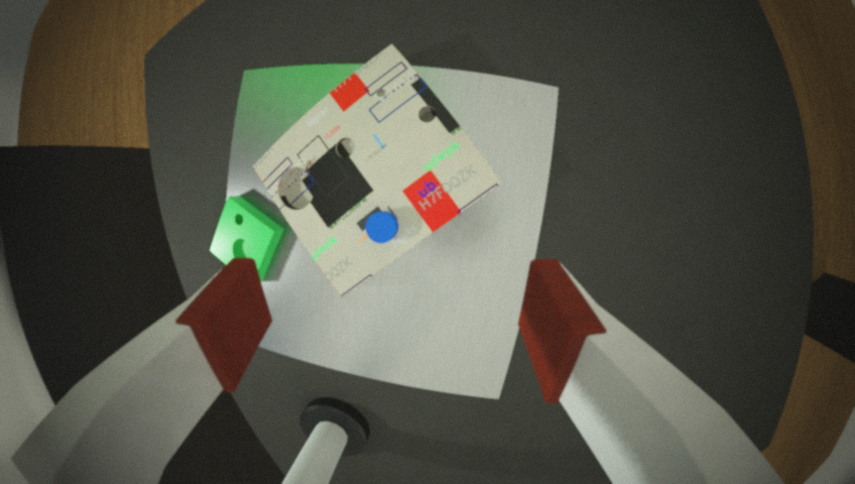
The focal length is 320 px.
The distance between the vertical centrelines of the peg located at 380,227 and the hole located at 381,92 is 114 mm.
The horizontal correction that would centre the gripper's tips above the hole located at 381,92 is 123 mm.
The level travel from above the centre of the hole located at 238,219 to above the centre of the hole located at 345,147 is 148 mm.
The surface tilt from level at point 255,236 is 0°.
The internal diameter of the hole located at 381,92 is 8 mm.
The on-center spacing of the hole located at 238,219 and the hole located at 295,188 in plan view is 90 mm.
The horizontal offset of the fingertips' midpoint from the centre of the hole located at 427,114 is 94 mm.
